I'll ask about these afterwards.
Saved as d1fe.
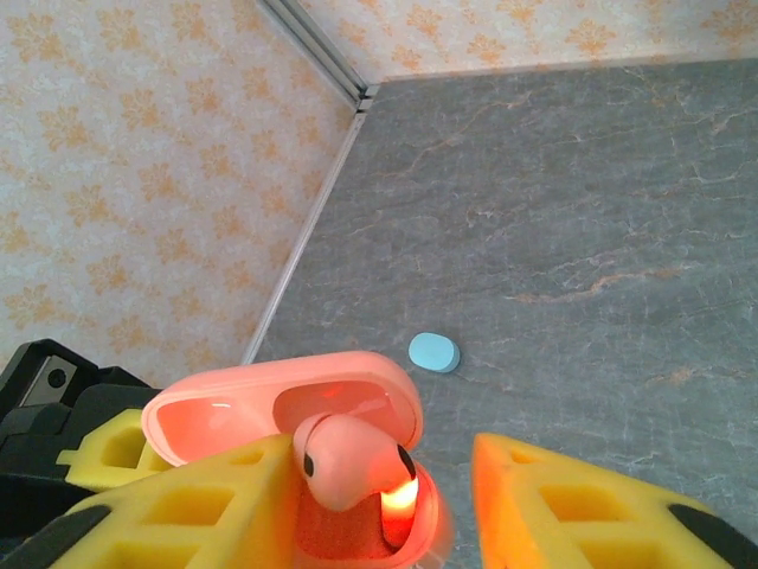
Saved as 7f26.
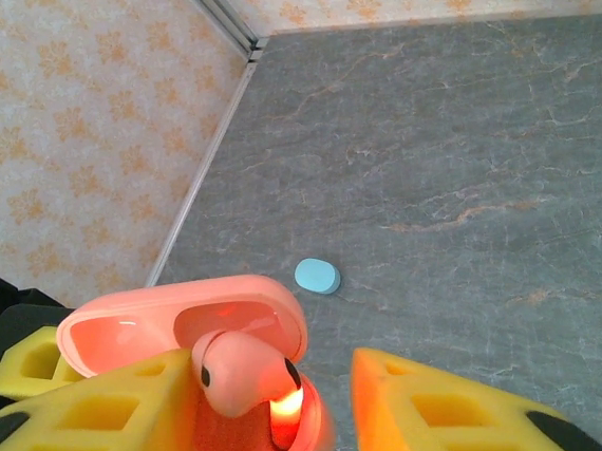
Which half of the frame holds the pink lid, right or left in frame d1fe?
left
